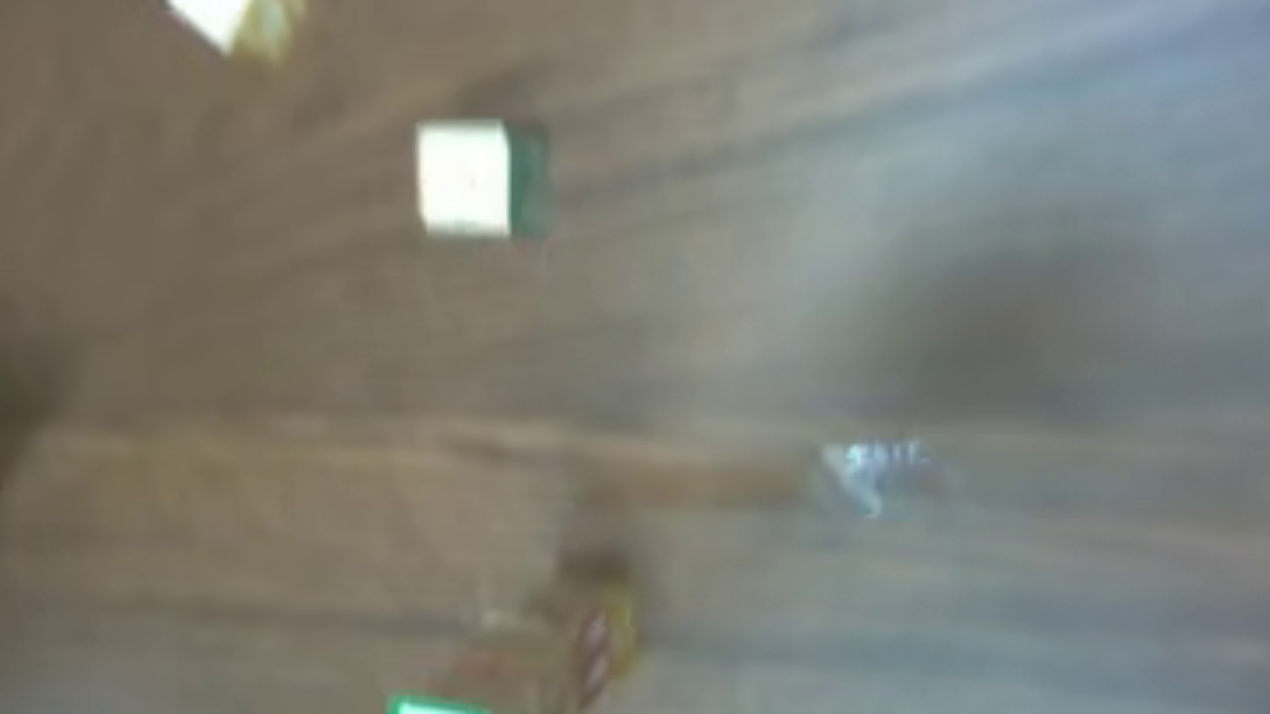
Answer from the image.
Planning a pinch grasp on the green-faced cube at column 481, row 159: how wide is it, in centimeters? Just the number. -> 4.0
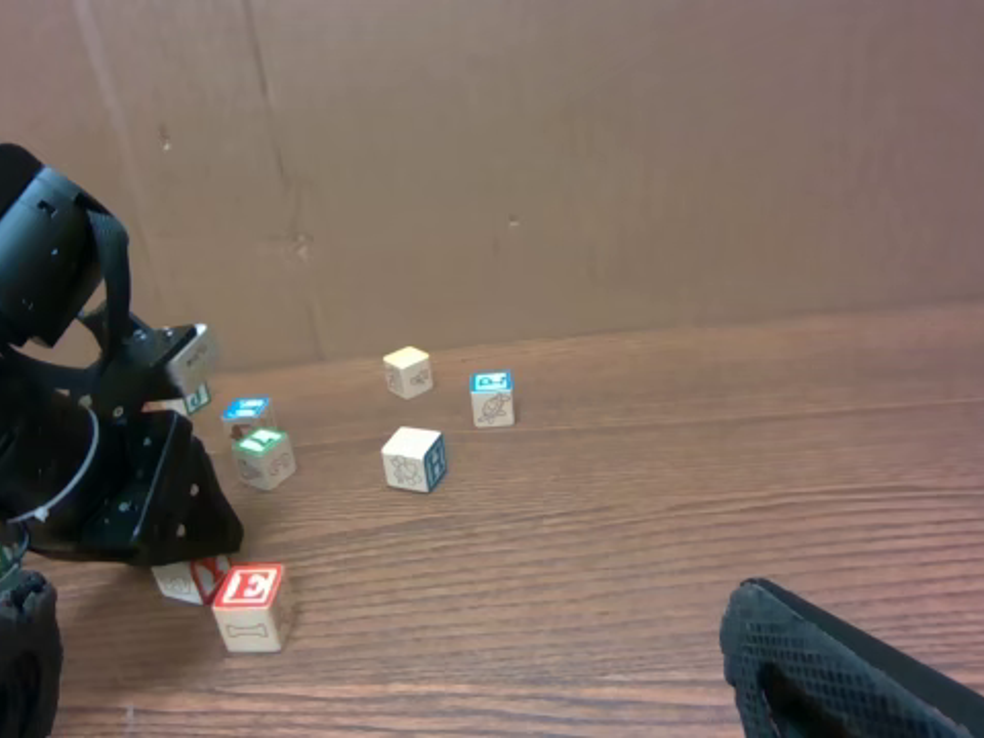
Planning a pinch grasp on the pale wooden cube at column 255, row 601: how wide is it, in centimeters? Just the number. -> 3.9
